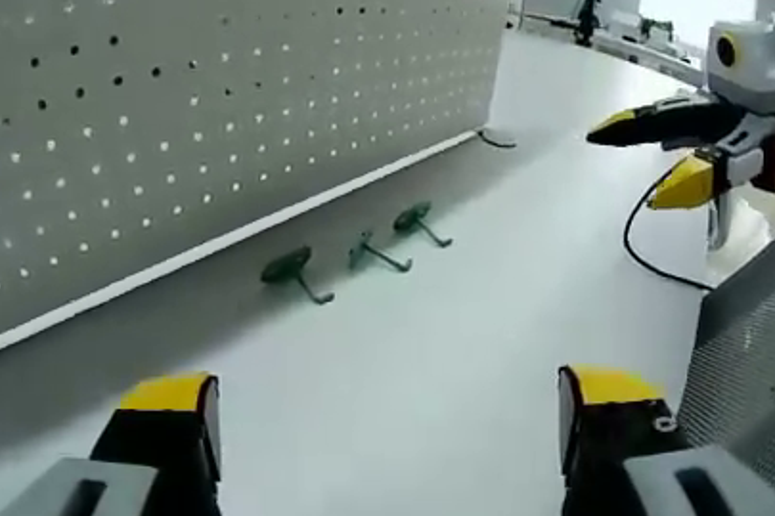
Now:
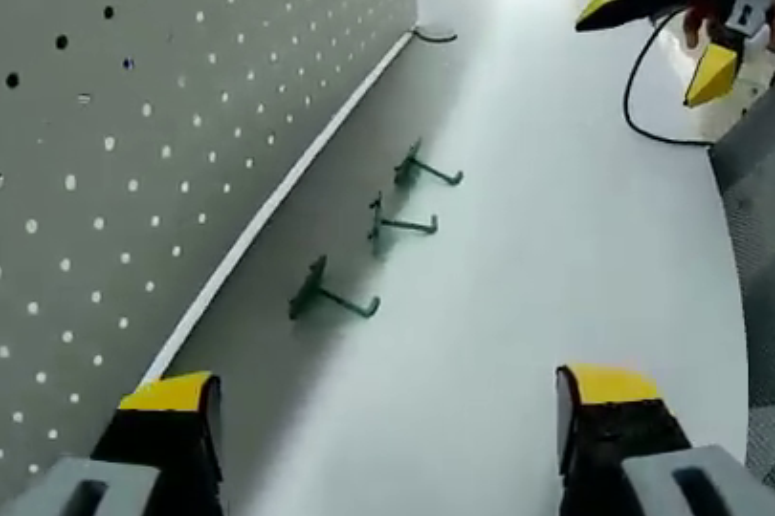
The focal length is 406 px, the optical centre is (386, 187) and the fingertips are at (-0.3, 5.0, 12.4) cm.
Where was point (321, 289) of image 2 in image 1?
[297, 273]
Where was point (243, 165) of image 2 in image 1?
[258, 176]
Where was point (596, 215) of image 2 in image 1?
[553, 306]
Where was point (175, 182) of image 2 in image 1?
[196, 161]
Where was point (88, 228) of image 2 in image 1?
[120, 155]
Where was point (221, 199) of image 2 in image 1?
[228, 192]
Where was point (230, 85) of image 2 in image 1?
[269, 111]
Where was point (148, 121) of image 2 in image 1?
[192, 109]
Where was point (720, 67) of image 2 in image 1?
[691, 173]
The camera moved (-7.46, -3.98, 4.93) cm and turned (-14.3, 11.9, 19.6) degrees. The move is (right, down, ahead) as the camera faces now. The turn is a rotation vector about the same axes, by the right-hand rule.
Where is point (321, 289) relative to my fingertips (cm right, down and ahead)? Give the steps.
In image 1: (297, 273)
Lens distortion: small
With the camera's turn undone = (297, 273) rotated by (14.3, -11.9, -19.6) degrees = (227, 214)
Disparity in x = 227 - 321 = -94 px
Pixels from centre = 227 - 386 = -159 px
Depth = (focal length * move right - pixels from centre * move ahead) / disparity = (406 * (-7.46) - (-159) * 4.93) / (-94) = (-3028.76 - (-783.87)) / (-94) = -2244.89 / (-94) = 23.9 cm
Right of the camera ≈ -3.9 cm
Down from the camera ≈ 6.2 cm
Offset = (right, down, depth) - fingertips = (-3.9, 6.2, 23.9) - (-0.3, 5.0, 12.4) = (-3.6, 1.2, 11.5) cm
Is that point where the fingertips would close? no
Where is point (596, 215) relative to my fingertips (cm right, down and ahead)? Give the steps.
In image 1: (553, 306)
Lens distortion: large, but it mostly cancels out here
With the camera's turn undone = (553, 306) rotated by (14.3, -11.9, -19.6) degrees = (470, 156)
Disparity in x = 470 - 596 = -126 px
Pixels from centre = 470 - 386 = 84 px
Depth = (focal length * move right - pixels from centre * move ahead) / disparity = (406 * (-7.46) - 84 * 4.93) / (-126) = (-3028.76 - 414.12) / (-126) = -3442.88 / (-126) = 27.3 cm
Right of the camera ≈ 15.7 cm
Down from the camera ≈ 2.0 cm
Offset = (right, down, depth) - fingertips = (15.7, 2.0, 27.3) - (-0.3, 5.0, 12.4) = (16.0, -3.0, 14.9) cm
Is that point where the fingertips would close? no
